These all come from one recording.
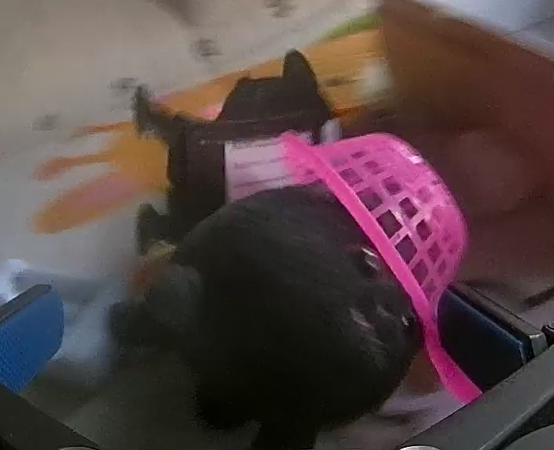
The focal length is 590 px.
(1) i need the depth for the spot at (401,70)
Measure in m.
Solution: 0.329 meters
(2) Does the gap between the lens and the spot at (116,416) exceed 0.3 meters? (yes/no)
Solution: No
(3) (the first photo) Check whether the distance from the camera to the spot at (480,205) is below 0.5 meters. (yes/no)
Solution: Yes
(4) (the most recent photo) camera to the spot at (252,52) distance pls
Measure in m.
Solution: 0.647 meters
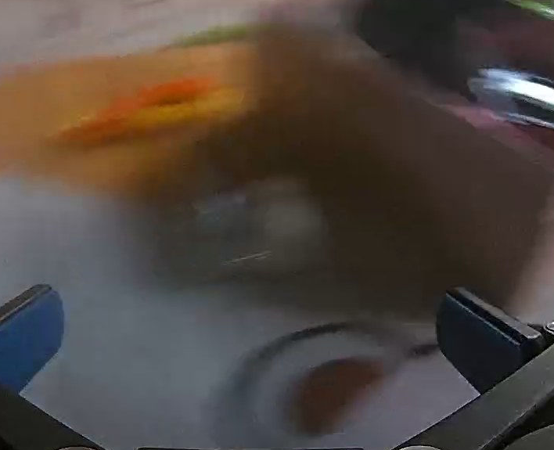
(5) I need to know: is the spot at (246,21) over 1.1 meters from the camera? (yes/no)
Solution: No
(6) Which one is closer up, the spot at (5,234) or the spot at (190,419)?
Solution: The spot at (190,419)
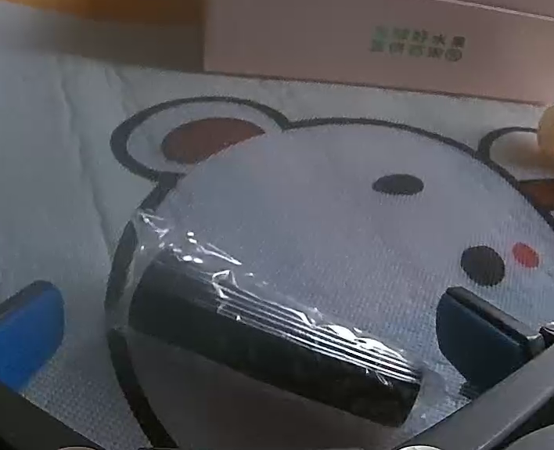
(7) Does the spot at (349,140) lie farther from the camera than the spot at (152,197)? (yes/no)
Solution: Yes
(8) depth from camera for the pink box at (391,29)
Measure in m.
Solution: 0.257 meters
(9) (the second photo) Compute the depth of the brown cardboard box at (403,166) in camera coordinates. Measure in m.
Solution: 0.255 meters
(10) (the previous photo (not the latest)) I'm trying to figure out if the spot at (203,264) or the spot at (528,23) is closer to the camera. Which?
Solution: The spot at (203,264)
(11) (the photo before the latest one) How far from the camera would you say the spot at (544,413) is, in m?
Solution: 0.076 meters
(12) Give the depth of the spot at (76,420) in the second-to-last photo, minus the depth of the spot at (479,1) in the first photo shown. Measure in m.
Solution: -0.176 meters
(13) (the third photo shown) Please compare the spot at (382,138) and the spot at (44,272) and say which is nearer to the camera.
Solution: The spot at (44,272)
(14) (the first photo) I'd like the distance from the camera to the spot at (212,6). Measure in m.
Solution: 0.667 meters
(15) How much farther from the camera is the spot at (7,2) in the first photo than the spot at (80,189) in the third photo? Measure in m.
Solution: 0.524 meters
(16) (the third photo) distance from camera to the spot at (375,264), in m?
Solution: 0.194 meters
